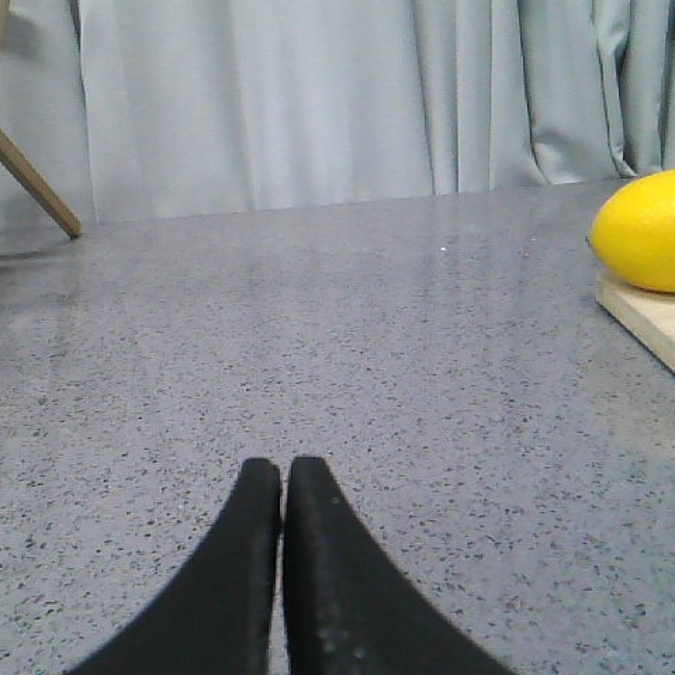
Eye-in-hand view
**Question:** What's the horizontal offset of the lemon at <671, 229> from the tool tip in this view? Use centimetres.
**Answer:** 19.8 cm to the right

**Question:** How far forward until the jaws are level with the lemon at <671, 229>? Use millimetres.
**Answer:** 243 mm

